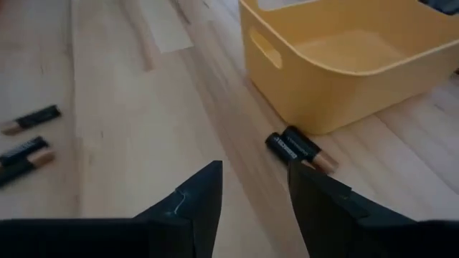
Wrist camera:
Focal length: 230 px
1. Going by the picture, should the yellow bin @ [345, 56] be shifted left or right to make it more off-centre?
right
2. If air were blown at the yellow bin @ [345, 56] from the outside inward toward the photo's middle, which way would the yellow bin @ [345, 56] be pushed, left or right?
left
